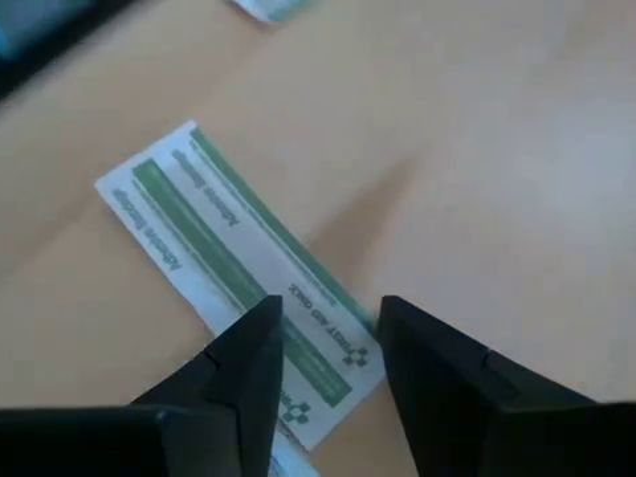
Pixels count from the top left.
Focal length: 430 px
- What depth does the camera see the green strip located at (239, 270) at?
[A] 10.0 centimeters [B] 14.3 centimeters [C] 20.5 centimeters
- A
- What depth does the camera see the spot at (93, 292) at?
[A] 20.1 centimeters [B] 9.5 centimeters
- B
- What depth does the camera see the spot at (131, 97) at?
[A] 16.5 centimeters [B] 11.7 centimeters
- B
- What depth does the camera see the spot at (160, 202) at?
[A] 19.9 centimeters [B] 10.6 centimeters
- B
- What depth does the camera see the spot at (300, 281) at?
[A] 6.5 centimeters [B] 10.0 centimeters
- B
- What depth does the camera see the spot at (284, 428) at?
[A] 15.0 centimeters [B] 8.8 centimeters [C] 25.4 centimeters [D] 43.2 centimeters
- B
